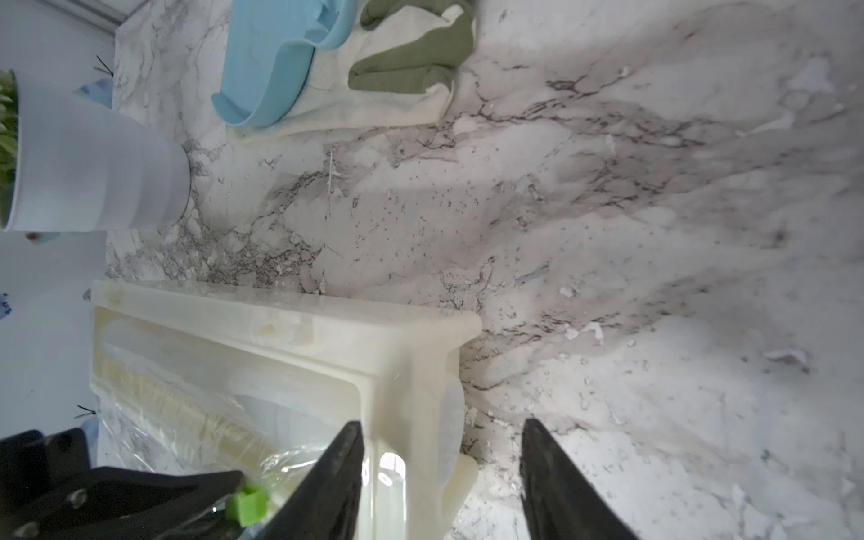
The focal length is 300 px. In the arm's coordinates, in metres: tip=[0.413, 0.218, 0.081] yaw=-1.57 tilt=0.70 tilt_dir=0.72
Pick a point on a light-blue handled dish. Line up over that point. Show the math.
Light-blue handled dish: at (277, 30)
Where the gripper would land: (503, 377)
Error right in the picture ≈ -0.177 m
Error up in the picture ≈ 0.233 m
Picture right, in the arm's axes = (cos(yaw), sin(yaw)) = (cos(-1.57), sin(-1.57)) = (0.001, -1.000)
Picture up, in the arm's axes = (-sin(yaw), cos(yaw)) = (1.000, 0.001)
Move = error right × picture right + error up × picture up = -0.177 × (0.001, -1.000) + 0.233 × (1.000, 0.001) = (0.233, 0.177) m
New position = tip + move = (0.413, 0.218) + (0.233, 0.177) = (0.646, 0.395) m
Length of the move = √(0.233² + 0.177²) = 0.293 m
Already lined up (within 0.02 m)? 0.293 ≥ 0.02, so no
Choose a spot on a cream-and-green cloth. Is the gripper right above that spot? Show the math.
Cream-and-green cloth: at (376, 83)
Where the gripper would land: (503, 377)
Error right in the picture ≈ -0.076 m
Error up in the picture ≈ 0.163 m
Picture right, in the arm's axes = (cos(yaw), sin(yaw)) = (cos(-1.57), sin(-1.57)) = (0.001, -1.000)
Picture up, in the arm's axes = (-sin(yaw), cos(yaw)) = (1.000, 0.001)
Move = error right × picture right + error up × picture up = -0.076 × (0.001, -1.000) + 0.163 × (1.000, 0.001) = (0.163, 0.076) m
New position = tip + move = (0.413, 0.218) + (0.163, 0.076) = (0.576, 0.294) m
Length of the move = √(0.163² + 0.076²) = 0.180 m
Lined up (within 0.02 m)? 0.180 ≥ 0.02, so no
